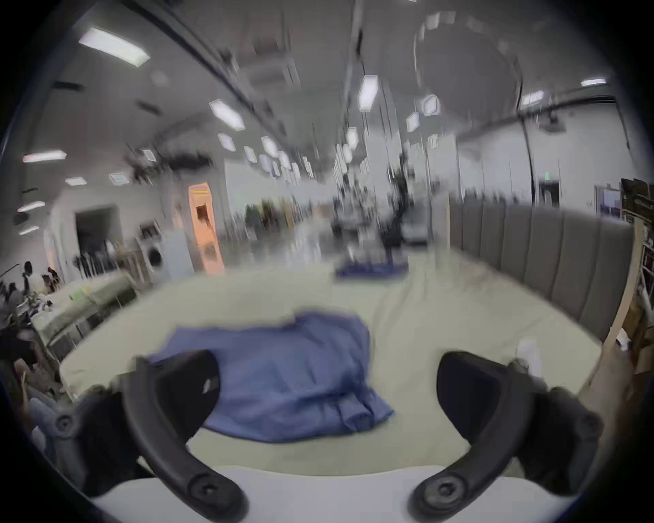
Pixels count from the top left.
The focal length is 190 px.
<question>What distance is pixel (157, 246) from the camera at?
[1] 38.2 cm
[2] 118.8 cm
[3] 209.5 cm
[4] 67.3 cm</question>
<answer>3</answer>
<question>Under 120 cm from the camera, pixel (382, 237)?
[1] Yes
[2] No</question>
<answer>2</answer>
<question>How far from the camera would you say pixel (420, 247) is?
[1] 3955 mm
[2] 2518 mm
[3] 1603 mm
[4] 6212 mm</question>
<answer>2</answer>
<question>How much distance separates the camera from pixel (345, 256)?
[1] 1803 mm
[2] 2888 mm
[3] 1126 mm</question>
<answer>2</answer>
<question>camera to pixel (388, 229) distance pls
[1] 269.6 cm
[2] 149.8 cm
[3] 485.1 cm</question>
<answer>1</answer>
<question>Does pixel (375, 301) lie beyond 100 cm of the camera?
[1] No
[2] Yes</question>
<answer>1</answer>
